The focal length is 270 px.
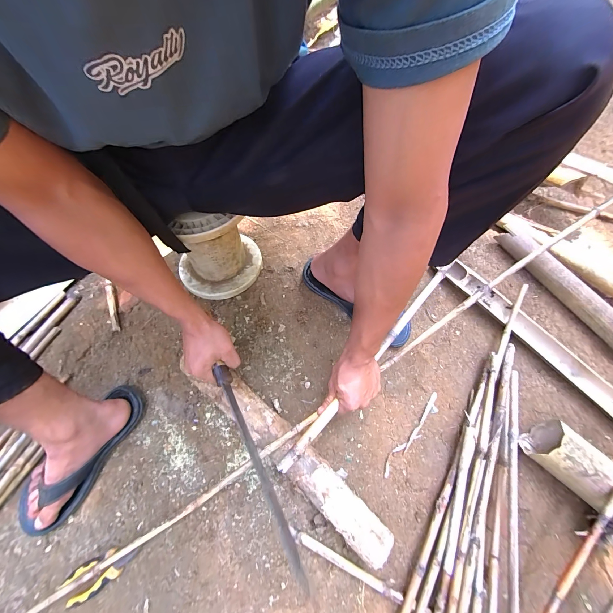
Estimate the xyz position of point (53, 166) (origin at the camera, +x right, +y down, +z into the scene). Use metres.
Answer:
(-0.241, -0.134, 0.258)

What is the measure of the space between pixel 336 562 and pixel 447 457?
277mm

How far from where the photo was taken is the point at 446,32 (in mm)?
155

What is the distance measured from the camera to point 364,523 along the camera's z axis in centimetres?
45.0

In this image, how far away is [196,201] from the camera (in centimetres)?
39.3

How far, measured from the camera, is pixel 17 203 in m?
0.26

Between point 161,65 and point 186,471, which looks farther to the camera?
point 186,471

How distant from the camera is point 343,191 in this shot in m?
0.36

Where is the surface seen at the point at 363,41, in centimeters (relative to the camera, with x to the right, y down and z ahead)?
(3.6, -17.1, 17.6)

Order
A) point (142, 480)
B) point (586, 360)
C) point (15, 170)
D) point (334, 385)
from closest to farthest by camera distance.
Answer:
point (15, 170), point (334, 385), point (142, 480), point (586, 360)

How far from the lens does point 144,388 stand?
1.886 feet

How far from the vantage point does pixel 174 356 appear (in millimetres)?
597

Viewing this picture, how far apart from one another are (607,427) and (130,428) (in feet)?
3.23

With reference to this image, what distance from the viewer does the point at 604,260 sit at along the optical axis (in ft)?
2.37

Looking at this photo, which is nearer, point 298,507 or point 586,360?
point 298,507

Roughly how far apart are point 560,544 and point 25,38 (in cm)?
92.9

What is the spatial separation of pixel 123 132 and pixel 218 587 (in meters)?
0.66

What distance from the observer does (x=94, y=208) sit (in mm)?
301

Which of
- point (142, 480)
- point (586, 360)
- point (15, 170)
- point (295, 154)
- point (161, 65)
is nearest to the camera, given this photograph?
point (161, 65)

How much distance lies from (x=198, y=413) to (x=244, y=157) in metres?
0.49

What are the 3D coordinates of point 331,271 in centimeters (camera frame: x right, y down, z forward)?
(5.1, -7.0, 55.2)

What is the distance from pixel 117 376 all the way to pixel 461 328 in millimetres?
795
